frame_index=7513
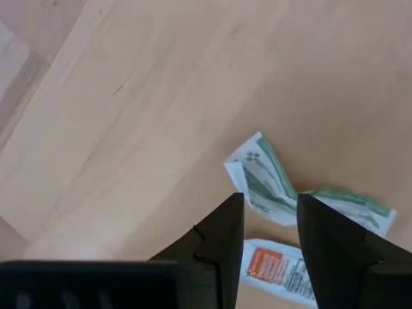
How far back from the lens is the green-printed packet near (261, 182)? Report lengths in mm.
137 mm

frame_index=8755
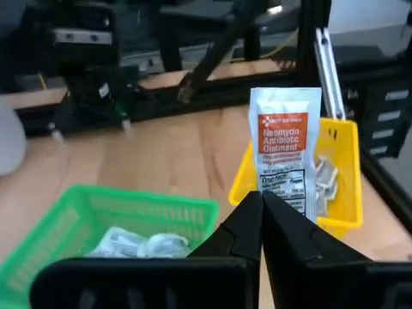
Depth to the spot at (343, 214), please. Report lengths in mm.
253 mm

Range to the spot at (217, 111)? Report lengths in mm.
467 mm

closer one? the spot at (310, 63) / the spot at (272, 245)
the spot at (272, 245)

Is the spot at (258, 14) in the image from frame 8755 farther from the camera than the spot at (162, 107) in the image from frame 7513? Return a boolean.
true

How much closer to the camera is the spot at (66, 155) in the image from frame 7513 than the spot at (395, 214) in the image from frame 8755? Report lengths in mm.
108 mm

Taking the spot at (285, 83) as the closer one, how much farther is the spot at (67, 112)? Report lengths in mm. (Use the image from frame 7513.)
37 mm

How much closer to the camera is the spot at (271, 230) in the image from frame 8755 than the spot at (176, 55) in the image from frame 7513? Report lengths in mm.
54 mm

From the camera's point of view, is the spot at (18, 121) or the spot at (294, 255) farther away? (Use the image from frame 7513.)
the spot at (18, 121)

